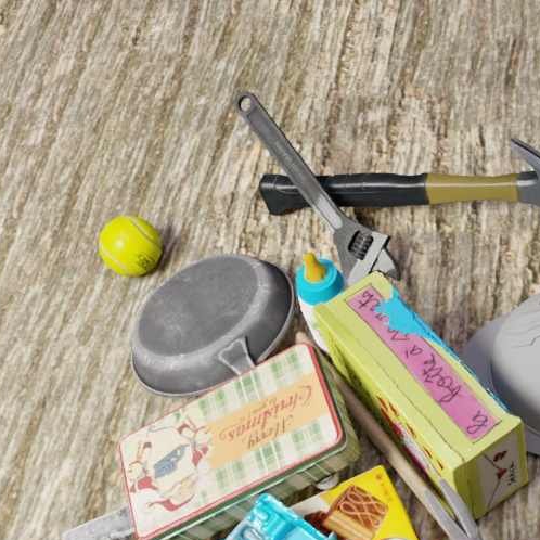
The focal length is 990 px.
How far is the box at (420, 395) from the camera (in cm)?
90.1
